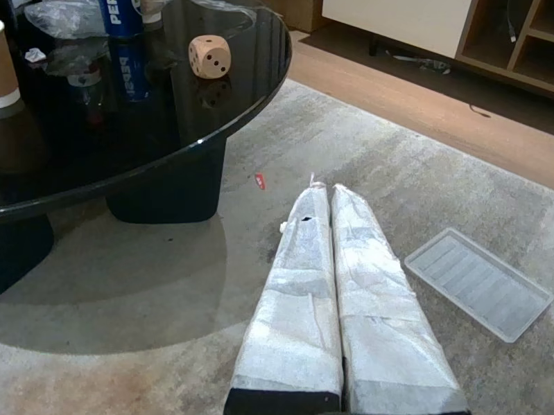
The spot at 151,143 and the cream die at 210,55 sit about 0.6 ft from each other.
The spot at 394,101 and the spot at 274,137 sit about 1.6 ft from each other.
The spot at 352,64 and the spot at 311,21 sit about 1.1 ft from each other.
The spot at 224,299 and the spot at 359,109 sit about 2.9 ft from each other.
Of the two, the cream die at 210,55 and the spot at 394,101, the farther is the spot at 394,101.
